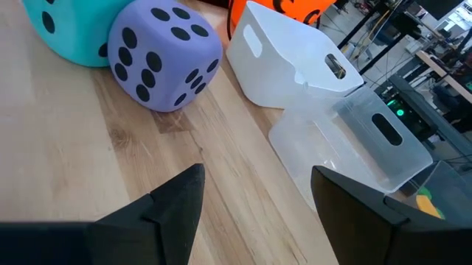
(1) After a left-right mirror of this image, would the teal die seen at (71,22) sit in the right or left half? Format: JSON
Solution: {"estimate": "right"}
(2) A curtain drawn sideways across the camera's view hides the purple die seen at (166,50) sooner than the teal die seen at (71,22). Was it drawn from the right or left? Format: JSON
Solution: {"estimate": "right"}
